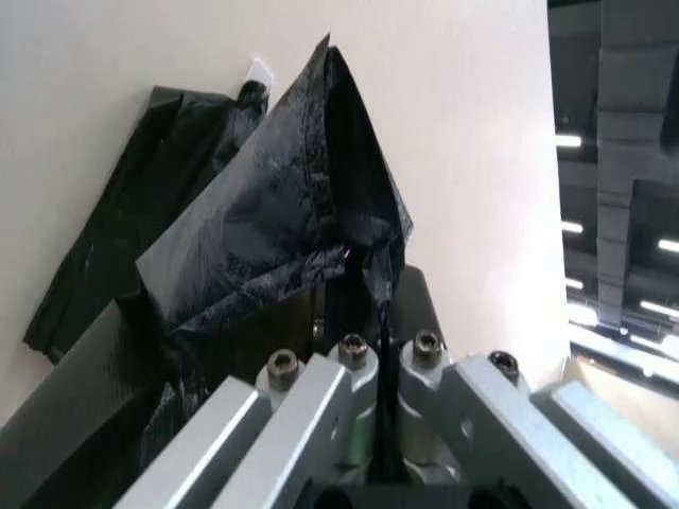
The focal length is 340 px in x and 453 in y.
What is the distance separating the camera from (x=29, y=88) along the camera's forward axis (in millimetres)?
396

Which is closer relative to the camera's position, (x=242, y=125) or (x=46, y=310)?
(x=46, y=310)

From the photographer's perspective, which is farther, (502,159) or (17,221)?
(502,159)

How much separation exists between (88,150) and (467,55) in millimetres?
772

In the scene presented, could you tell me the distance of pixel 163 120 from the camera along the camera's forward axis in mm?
471

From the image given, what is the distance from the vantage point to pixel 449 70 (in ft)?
2.58

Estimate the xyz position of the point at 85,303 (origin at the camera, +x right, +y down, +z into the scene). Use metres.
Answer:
(-0.330, 0.046, 0.445)

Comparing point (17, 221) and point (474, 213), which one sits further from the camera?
point (474, 213)

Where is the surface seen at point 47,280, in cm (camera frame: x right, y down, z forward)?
(-37.2, 2.3, 43.6)

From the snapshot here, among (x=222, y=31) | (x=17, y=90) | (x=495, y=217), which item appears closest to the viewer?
(x=17, y=90)

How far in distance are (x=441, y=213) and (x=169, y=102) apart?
609 millimetres

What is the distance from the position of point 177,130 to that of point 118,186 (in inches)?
3.74

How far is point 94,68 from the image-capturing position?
439 millimetres

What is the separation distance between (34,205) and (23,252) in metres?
0.04

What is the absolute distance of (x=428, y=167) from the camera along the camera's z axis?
77.4 cm

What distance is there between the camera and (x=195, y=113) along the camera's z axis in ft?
1.64

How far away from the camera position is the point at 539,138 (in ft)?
3.50

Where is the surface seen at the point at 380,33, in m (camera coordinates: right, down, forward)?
(0.084, -0.336, 0.689)

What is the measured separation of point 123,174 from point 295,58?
1.185 feet

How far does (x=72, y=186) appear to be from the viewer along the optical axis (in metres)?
0.44

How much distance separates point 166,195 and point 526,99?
0.97m

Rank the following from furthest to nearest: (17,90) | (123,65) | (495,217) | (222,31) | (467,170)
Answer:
(495,217) > (467,170) > (222,31) > (123,65) > (17,90)

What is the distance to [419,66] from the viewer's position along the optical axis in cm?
72.7
